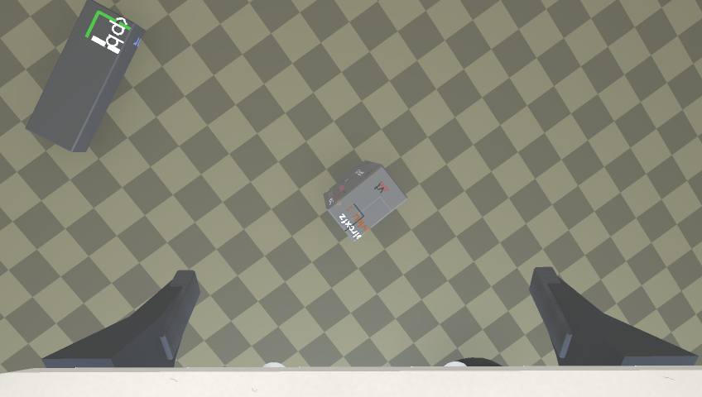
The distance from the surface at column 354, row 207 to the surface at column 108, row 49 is 180 millimeters.
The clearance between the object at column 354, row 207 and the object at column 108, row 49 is 150 millimeters.
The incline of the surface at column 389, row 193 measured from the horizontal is 0 degrees.
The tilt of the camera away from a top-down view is 8 degrees.
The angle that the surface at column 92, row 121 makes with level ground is 89 degrees.
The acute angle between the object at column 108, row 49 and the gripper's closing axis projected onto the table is 61 degrees.
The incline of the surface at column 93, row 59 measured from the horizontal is 0 degrees.
